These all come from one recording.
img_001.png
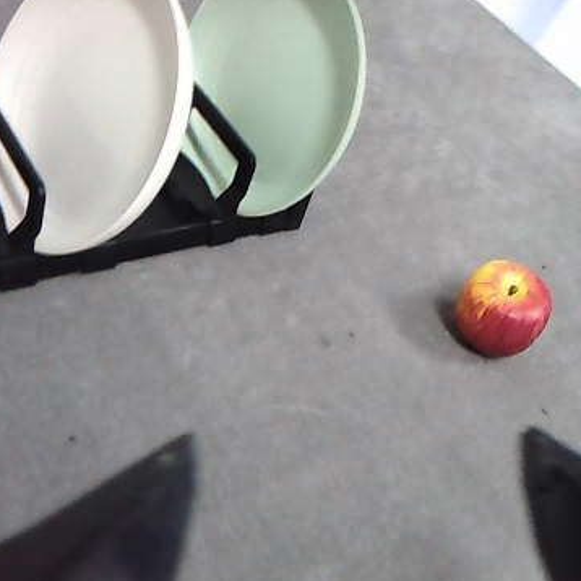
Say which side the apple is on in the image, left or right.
right
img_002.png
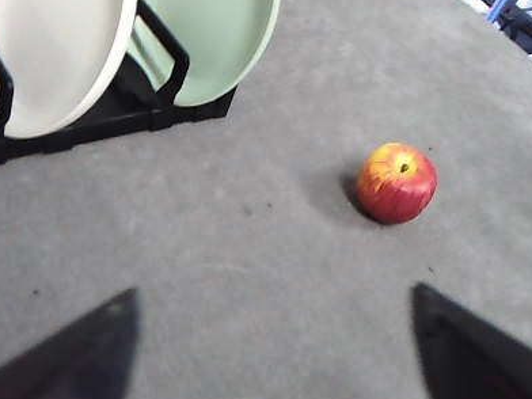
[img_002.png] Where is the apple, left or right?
right
